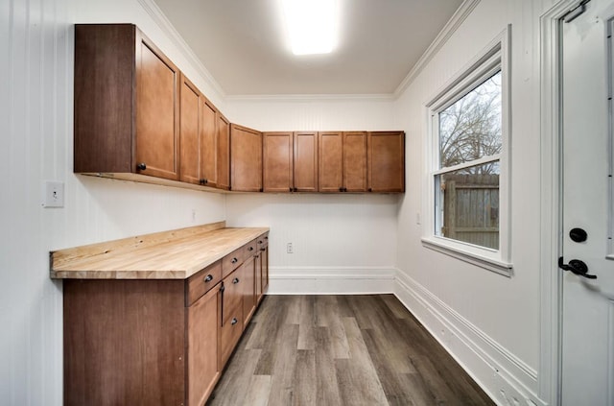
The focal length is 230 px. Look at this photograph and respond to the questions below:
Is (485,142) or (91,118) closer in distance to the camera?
(91,118)

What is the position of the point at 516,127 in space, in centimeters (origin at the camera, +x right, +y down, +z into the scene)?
(125, -45, 134)

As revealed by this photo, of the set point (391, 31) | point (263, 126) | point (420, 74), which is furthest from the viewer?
point (263, 126)

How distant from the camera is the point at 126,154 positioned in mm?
1218

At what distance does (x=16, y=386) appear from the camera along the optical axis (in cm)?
99

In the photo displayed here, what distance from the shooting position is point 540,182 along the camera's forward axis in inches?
47.1

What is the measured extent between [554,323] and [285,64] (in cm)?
292

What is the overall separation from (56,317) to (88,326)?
0.16 m

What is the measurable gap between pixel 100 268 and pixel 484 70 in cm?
270

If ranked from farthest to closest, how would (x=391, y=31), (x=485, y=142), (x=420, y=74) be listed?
1. (x=420, y=74)
2. (x=391, y=31)
3. (x=485, y=142)

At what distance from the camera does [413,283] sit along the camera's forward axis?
103 inches

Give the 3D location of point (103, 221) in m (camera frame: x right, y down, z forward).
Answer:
(-1.25, 0.11, 1.38)

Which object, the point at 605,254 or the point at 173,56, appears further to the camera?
the point at 173,56

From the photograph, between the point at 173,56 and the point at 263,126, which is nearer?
the point at 173,56

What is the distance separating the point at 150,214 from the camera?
1786 millimetres

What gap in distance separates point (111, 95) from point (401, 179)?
2.88 meters

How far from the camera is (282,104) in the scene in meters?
3.24

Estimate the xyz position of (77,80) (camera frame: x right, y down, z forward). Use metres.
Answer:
(-1.24, -0.66, 1.22)

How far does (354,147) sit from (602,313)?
2421 mm

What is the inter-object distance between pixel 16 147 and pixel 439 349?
300 centimetres

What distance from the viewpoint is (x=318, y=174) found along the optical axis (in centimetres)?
297

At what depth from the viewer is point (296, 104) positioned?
3.23 meters

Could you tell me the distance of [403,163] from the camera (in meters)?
2.95
